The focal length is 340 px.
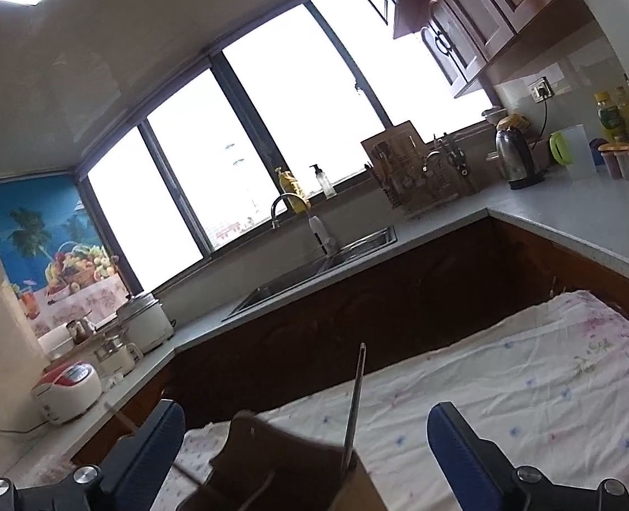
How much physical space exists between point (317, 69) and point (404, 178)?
888mm

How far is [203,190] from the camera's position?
206.4 centimetres

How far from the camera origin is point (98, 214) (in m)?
2.158

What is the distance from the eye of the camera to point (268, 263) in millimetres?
1914

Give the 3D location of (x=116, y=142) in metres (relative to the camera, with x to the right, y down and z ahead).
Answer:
(-1.372, -0.856, 2.044)

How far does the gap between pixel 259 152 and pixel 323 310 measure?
3.618ft

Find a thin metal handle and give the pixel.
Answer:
(354, 412)

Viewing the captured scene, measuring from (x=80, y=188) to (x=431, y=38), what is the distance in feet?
8.103

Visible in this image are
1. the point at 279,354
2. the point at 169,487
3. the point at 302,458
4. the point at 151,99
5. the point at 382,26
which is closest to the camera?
the point at 302,458

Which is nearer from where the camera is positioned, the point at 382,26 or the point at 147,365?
the point at 147,365

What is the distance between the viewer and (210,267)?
6.612 feet

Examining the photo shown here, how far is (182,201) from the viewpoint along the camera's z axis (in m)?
2.079

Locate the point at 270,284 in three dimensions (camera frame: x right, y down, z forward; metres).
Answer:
(-0.228, 0.151, 1.778)

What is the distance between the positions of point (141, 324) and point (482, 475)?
74.79 inches

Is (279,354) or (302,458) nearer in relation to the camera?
(302,458)

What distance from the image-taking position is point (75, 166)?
2.115 m

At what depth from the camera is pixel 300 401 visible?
53.9 centimetres

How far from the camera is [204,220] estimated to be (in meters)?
2.106
